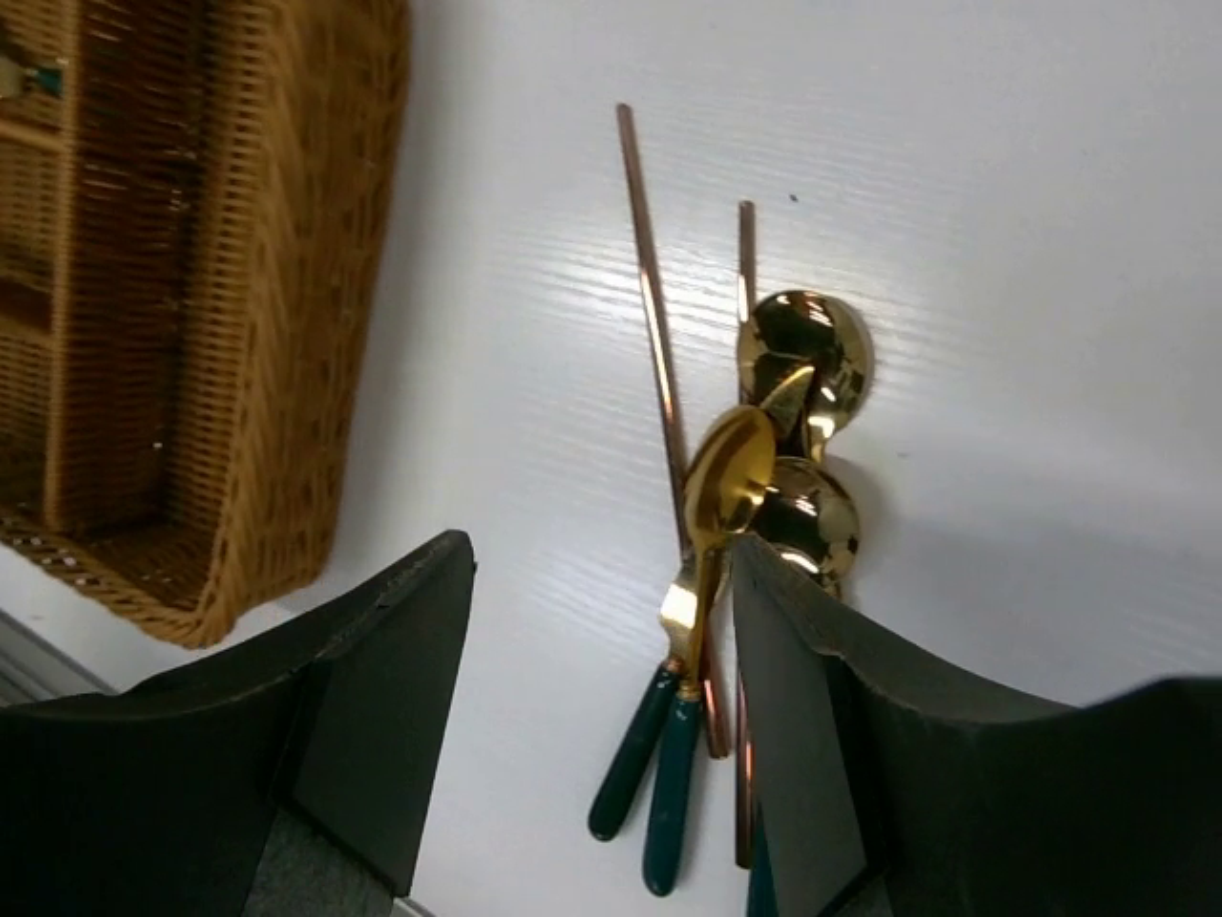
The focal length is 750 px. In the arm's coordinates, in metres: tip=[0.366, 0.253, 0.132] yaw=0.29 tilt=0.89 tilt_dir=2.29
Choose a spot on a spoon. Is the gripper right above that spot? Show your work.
Spoon: at (732, 467)
Where the gripper would land: (753, 491)
Offset right in the picture ≈ -0.007 m
Offset up in the picture ≈ 0.006 m
Picture right, in the arm's axes = (cos(yaw), sin(yaw)) = (cos(0.29), sin(0.29)) = (0.958, 0.286)
Picture up, in the arm's axes = (-sin(yaw), cos(yaw)) = (-0.286, 0.958)
Move = offset right · picture right + offset up · picture up = -0.007 · (0.958, 0.286) + 0.006 · (-0.286, 0.958) = (-0.008, 0.004) m
Goal = tip + move = (0.366, 0.253) + (-0.008, 0.004) = (0.358, 0.257) m
Distance to move = √((-0.008)² + 0.004²) = 0.009 m
Lined up (within 0.02 m)? 0.009 < 0.02, so yes
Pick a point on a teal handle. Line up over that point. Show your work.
Teal handle: at (608, 812)
Where the gripper would land: (753, 491)
Offset right in the picture ≈ -0.059 m
Offset up in the picture ≈ -0.127 m
Picture right, in the arm's axes = (cos(yaw), sin(yaw)) = (cos(0.29), sin(0.29)) = (0.958, 0.286)
Picture up, in the arm's axes = (-sin(yaw), cos(yaw)) = (-0.286, 0.958)
Move = offset right · picture right + offset up · picture up = -0.059 · (0.958, 0.286) + (-0.127) · (-0.286, 0.958) = (-0.020, -0.139) m
Goal = tip + move = (0.366, 0.253) + (-0.020, -0.139) = (0.346, 0.114) m
Distance to move = √((-0.020)² + (-0.139)²) = 0.140 m
Already lined up (within 0.02 m)? 0.140 ≥ 0.02, so no
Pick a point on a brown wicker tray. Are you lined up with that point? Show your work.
Brown wicker tray: at (193, 205)
Where the gripper would land: (753, 491)
Offset right in the picture ≈ -0.276 m
Offset up in the picture ≈ 0.119 m
Picture right, in the arm's axes = (cos(yaw), sin(yaw)) = (cos(0.29), sin(0.29)) = (0.958, 0.286)
Picture up, in the arm's axes = (-sin(yaw), cos(yaw)) = (-0.286, 0.958)
Move = offset right · picture right + offset up · picture up = -0.276 · (0.958, 0.286) + 0.119 · (-0.286, 0.958) = (-0.298, 0.035) m
Goal = tip + move = (0.366, 0.253) + (-0.298, 0.035) = (0.068, 0.288) m
Distance to move = √((-0.298)² + 0.035²) = 0.300 m
Lined up (within 0.02 m)? 0.300 ≥ 0.02, so no
